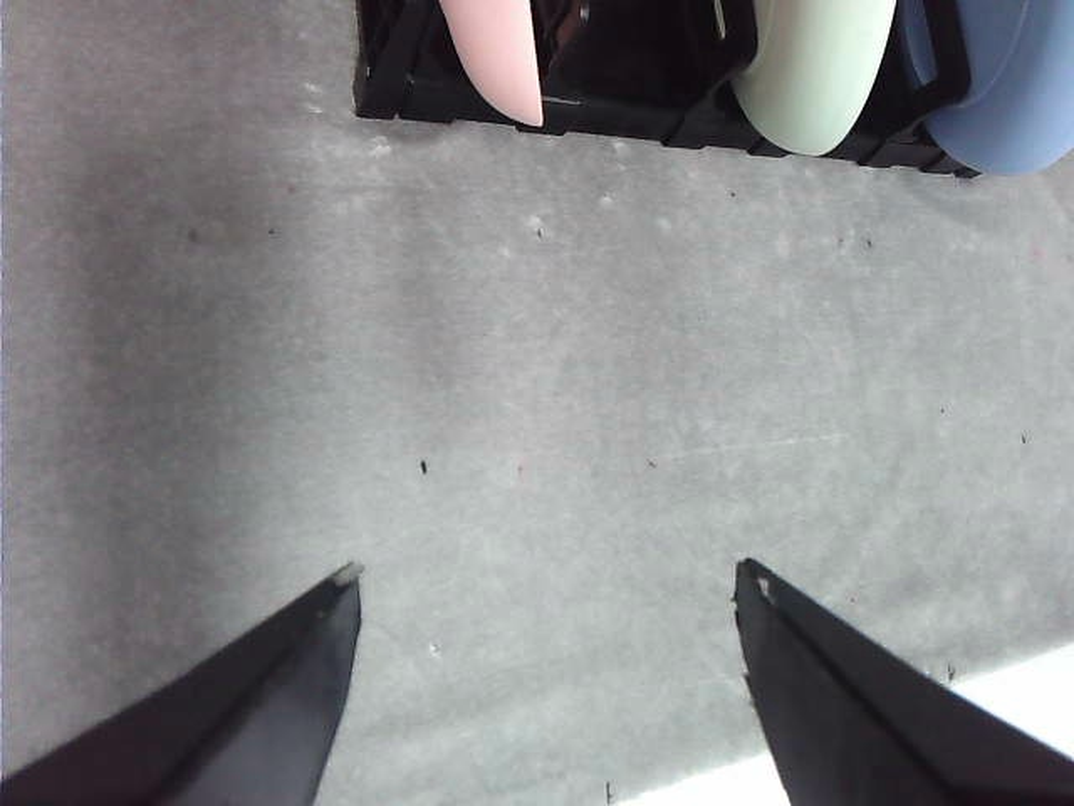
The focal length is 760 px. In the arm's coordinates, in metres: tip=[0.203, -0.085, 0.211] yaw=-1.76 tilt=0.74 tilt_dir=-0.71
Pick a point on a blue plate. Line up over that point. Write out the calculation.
Blue plate: at (1012, 126)
Where the gripper would land: (346, 603)
Error right in the picture ≈ 0.294 m
Error up in the picture ≈ 0.226 m
Picture right, in the arm's axes = (cos(yaw), sin(yaw)) = (cos(-1.76), sin(-1.76)) = (-0.188, -0.982)
Picture up, in the arm's axes = (-sin(yaw), cos(yaw)) = (0.982, -0.188)
Move = error right * picture right + error up * picture up = 0.294 * (-0.188, -0.982) + 0.226 * (0.982, -0.188) = (0.167, -0.331) m
Goal = tip + move = (0.203, -0.085) + (0.167, -0.331) = (0.370, -0.416) m
Distance to move = sqrt(0.167^2 + (-0.331)^2) = 0.371 m
Lined up before the move (within 0.02 m)? 0.371 >= 0.02, so no
